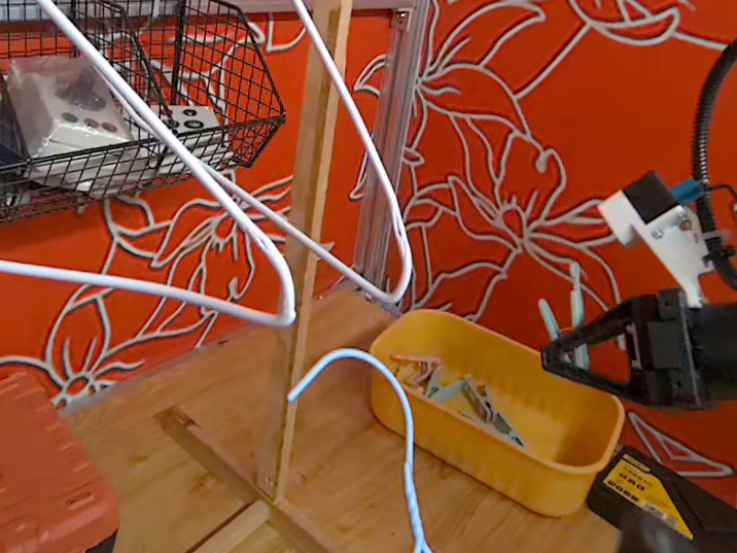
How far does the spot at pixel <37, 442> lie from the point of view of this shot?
~57.6 centimeters
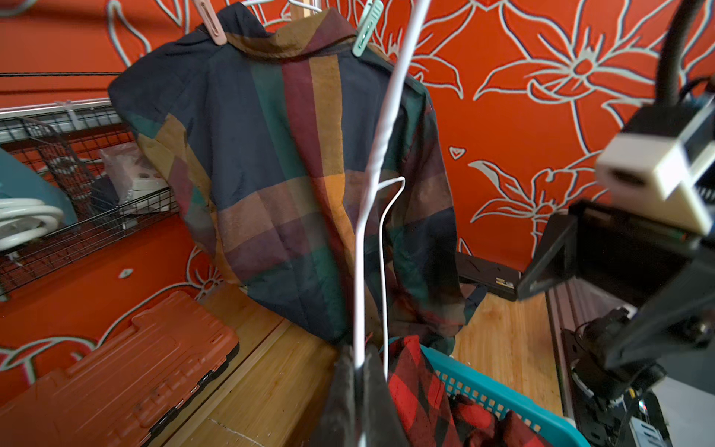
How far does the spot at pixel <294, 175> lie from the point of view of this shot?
~34.3 centimeters
